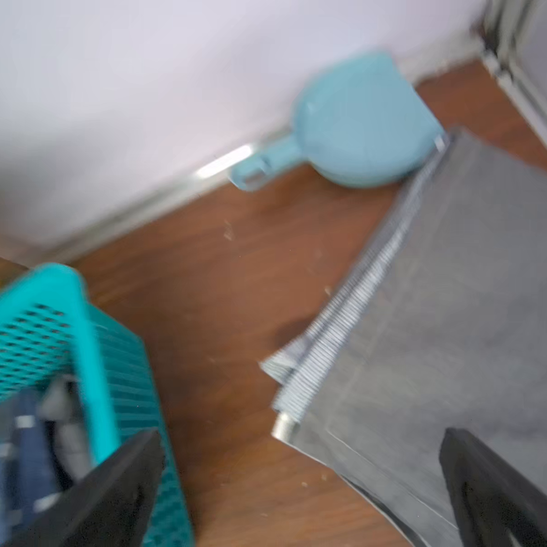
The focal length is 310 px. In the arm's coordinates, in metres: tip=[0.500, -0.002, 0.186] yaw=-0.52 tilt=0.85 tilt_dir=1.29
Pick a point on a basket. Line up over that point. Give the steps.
Basket: pixel (42, 335)
Where the gripper would land: (335, 417)
Offset right in the picture ≈ -0.240 m
Offset up in the picture ≈ 0.059 m
Picture right, in the arm's axes = (cos(yaw), sin(yaw)) = (cos(-0.52), sin(-0.52)) = (0.868, -0.497)
Picture up, in the arm's axes = (-sin(yaw), cos(yaw)) = (0.497, 0.868)
Move = offset right × picture right + offset up × picture up = -0.240 × (0.868, -0.497) + 0.059 × (0.497, 0.868) = (-0.179, 0.170) m
Goal = tip + move = (0.500, -0.002) + (-0.179, 0.170) = (0.321, 0.168) m
Length of the move = √((-0.179)² + 0.170²) = 0.247 m
Lined up already (within 0.02 m)? 0.247 ≥ 0.02, so no
